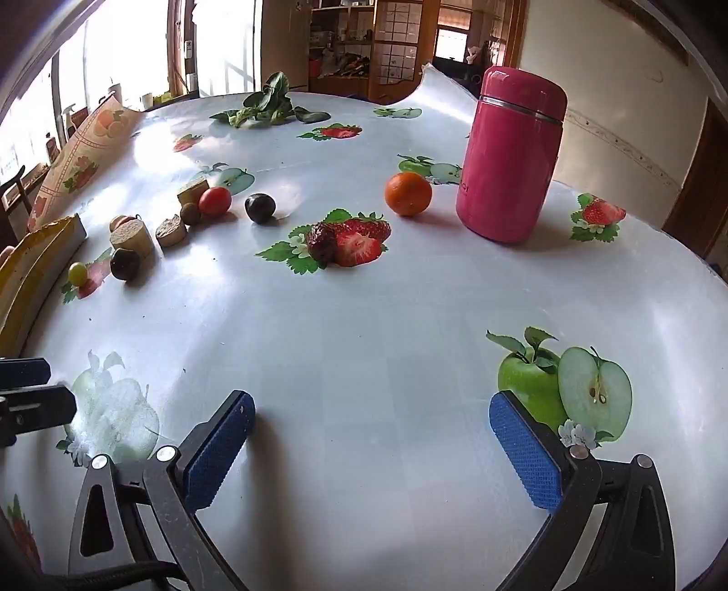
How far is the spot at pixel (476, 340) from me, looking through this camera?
~0.135 metres
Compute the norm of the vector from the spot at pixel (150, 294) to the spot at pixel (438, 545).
~0.223 metres
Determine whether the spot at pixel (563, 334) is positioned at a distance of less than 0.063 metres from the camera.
no
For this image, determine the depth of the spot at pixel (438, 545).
~0.073 metres
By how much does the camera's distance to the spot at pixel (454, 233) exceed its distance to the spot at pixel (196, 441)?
~0.134 metres
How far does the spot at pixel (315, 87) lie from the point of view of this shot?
~1.517 metres
